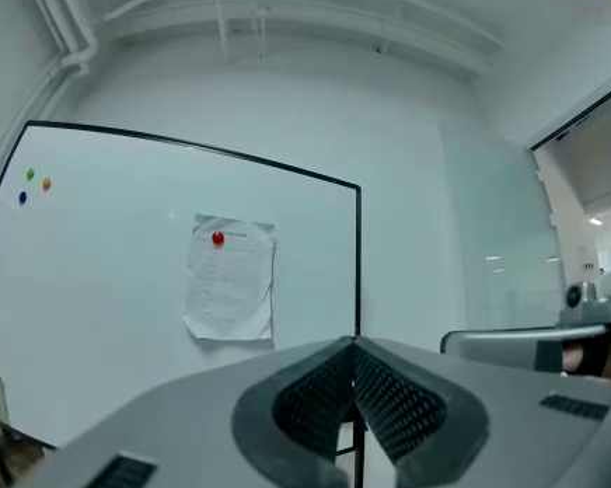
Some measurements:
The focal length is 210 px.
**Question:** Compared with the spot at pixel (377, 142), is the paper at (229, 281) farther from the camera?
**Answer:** No

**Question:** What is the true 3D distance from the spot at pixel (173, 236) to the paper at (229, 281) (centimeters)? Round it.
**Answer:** That's roughly 17 centimeters.

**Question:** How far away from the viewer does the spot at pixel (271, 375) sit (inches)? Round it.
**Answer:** The camera is 3 inches from the spot at pixel (271, 375).

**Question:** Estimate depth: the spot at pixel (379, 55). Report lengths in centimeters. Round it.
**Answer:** Its depth is about 132 centimeters.

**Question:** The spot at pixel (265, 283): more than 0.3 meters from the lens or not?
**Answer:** Yes

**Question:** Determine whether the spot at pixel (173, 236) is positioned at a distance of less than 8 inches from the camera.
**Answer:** No

